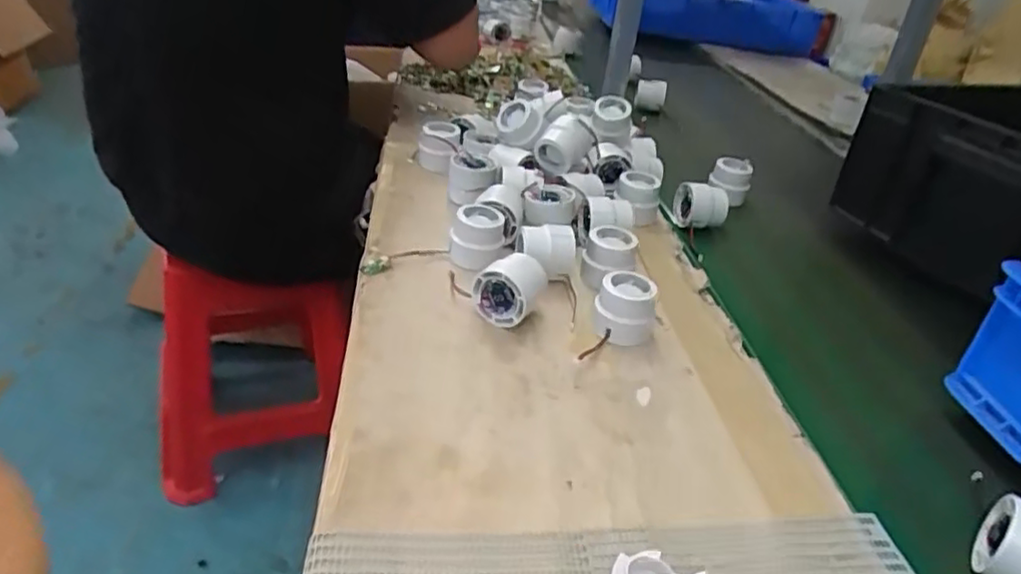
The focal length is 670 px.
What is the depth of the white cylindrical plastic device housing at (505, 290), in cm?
61.1
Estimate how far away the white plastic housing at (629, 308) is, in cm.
60.9
